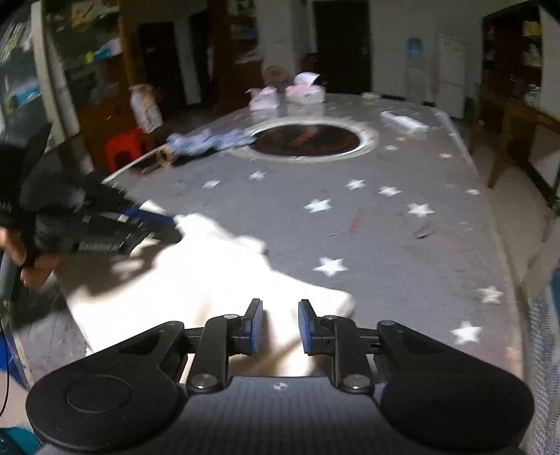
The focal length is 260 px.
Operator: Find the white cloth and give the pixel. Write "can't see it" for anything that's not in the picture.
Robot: (209, 273)
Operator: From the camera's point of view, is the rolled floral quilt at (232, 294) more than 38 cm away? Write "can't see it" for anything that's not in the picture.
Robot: can't see it
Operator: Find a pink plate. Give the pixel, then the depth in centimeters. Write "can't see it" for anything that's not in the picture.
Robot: can't see it
